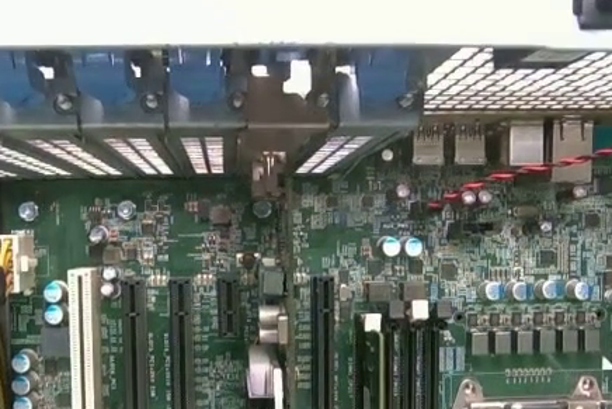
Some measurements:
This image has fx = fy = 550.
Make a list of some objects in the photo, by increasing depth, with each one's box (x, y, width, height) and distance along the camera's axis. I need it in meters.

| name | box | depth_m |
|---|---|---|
| blue plastic clip | [72, 51, 64, 54] | 0.118 |
| blue plastic clip | [168, 49, 58, 56] | 0.120 |
| blue plastic clip | [354, 49, 57, 58] | 0.122 |
| blue capacitor | [11, 349, 28, 25] | 0.233 |
| blue capacitor | [42, 280, 25, 24] | 0.233 |
| blue capacitor | [44, 304, 22, 22] | 0.233 |
| black expansion slot | [216, 274, 25, 65] | 0.239 |
| blue capacitor | [404, 236, 20, 21] | 0.240 |

